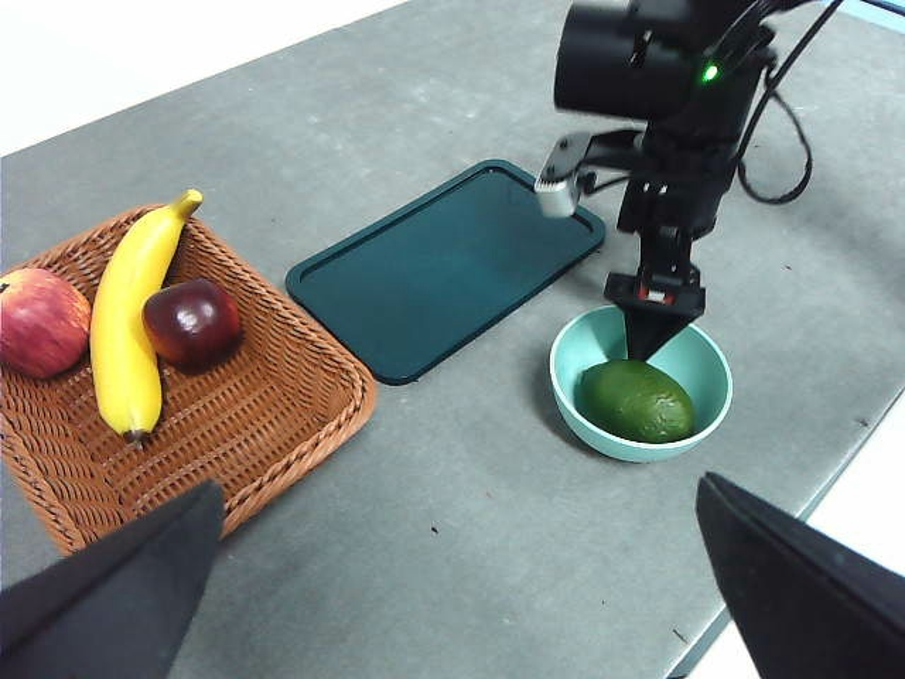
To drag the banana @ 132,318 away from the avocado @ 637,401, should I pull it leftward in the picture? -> Yes.
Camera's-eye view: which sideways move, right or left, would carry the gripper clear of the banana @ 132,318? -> Right.
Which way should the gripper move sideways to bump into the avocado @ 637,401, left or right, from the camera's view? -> Right.
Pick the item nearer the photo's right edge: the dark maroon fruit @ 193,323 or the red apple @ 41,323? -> The dark maroon fruit.
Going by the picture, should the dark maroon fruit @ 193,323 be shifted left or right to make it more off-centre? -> Left.
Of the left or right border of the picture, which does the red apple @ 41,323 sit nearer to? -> Left.
